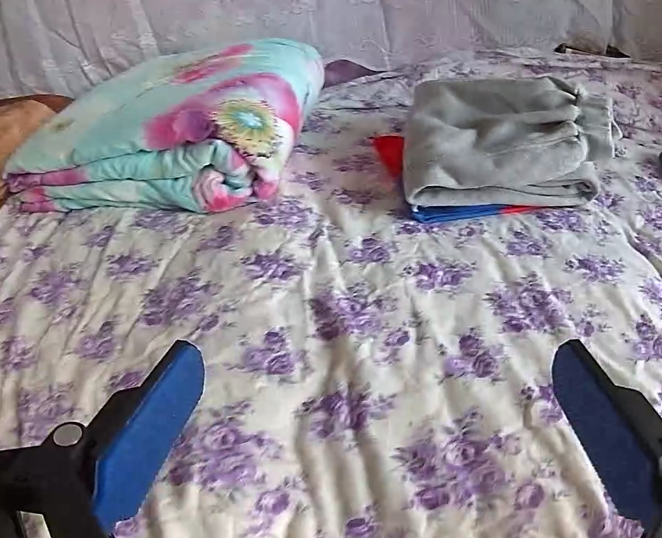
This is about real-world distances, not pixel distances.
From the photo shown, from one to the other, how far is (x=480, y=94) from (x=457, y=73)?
0.257 m

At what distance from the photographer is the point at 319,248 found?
0.425 metres

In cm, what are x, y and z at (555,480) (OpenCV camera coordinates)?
(13.3, 13.5, 21.4)

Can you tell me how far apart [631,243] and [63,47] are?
42.74 inches

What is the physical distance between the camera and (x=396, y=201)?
486mm

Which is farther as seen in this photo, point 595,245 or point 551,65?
point 551,65

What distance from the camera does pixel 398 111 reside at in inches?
26.90

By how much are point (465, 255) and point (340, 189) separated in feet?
0.596

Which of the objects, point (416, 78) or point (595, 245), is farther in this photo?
point (416, 78)

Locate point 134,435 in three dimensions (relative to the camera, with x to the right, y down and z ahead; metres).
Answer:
(-0.041, 0.035, 0.077)

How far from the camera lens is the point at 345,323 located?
0.343m

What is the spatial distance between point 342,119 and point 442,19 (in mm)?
280

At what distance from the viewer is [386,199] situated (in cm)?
49.3

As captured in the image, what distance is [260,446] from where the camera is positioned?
0.253 meters

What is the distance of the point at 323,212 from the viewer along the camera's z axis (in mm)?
480

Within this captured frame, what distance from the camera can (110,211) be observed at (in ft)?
1.607

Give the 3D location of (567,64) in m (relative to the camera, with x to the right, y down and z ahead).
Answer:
(0.427, -0.369, 0.626)

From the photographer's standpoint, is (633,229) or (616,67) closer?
(633,229)

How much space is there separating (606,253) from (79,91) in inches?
40.57

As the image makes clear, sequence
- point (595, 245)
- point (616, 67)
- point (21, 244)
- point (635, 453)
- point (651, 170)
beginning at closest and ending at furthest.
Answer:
1. point (635, 453)
2. point (595, 245)
3. point (21, 244)
4. point (651, 170)
5. point (616, 67)

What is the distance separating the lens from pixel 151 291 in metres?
0.378

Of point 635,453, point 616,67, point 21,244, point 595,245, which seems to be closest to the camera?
point 635,453

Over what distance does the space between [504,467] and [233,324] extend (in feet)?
0.745
